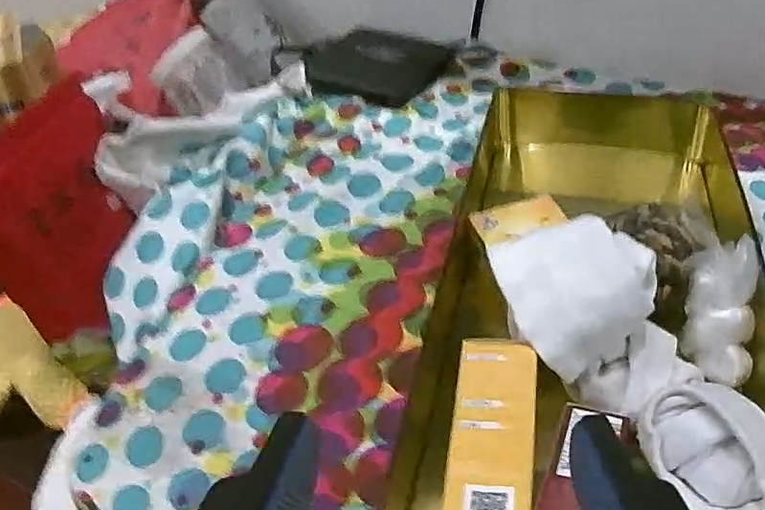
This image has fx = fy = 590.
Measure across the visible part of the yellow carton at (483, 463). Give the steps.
Physical span ~ 3.0 cm
Edges: (447, 460), (532, 469)
Span in the image = sqrt((532 - 447)**2 + (469 - 460)**2) = 85 px
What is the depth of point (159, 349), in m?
0.316
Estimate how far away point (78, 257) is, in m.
0.393
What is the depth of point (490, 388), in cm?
21.8
